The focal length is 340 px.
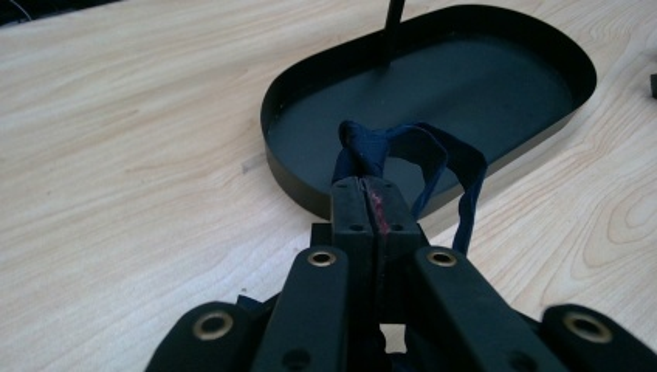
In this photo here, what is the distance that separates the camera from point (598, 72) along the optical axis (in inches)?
12.90

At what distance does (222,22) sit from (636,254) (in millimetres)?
398

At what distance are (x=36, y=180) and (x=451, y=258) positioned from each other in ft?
0.903

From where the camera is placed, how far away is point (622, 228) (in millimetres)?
227

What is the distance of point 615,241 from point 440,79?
0.180 meters

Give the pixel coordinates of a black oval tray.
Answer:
[296,165]

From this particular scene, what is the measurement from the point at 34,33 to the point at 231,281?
0.326m

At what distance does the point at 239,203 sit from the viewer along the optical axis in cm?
22.5

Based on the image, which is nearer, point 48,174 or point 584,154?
point 48,174

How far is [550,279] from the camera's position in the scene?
20.5cm

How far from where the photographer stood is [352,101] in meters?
0.282

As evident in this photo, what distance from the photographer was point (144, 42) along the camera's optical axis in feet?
1.053

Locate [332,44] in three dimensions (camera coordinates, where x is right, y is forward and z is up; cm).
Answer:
(0.3, 33.4, 14.2)

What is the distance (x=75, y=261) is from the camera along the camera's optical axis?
0.649 feet

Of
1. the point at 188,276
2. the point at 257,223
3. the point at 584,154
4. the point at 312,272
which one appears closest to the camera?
the point at 312,272

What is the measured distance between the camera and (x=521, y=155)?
0.850 ft

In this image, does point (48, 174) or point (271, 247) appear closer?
point (271, 247)

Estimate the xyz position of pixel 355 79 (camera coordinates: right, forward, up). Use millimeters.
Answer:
(24, 297, 94)

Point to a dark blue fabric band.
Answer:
(419, 160)
